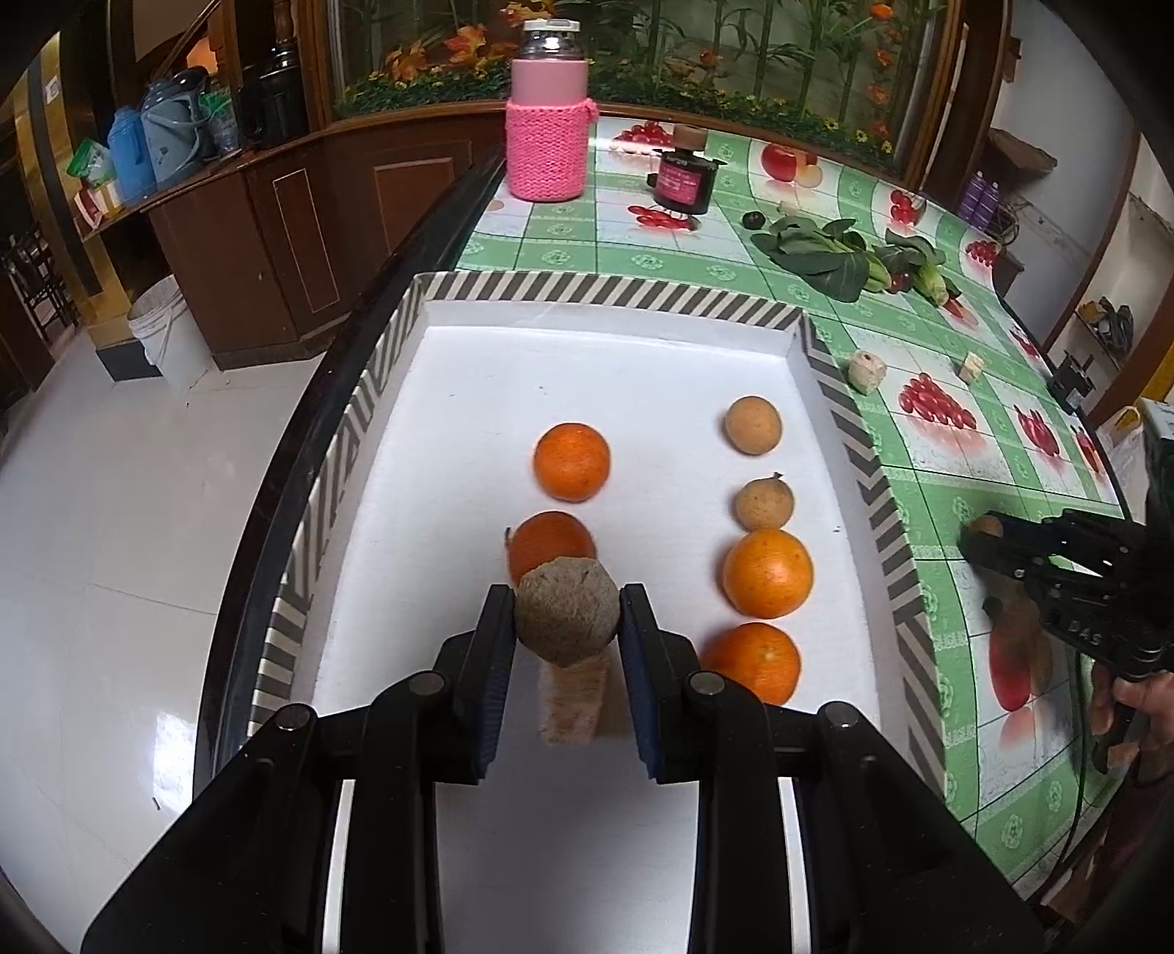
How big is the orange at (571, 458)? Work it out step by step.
Actual size: about 3.1 cm
Opposite edges: (571, 423), (571, 501)
Apparent size = 501 - 423 = 78 px
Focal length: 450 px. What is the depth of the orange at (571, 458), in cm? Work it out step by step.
Distance from the camera = focal length * actual size / apparent size = 450 * 3.1 / 78 = 17.9 cm
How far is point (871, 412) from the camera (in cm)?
23.6
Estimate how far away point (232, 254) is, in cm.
93.9
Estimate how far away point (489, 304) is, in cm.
23.6
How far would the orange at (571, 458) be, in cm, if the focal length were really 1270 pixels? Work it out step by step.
Distance from the camera = focal length * actual size / apparent size = 1270 * 3.1 / 78 = 50.5 cm
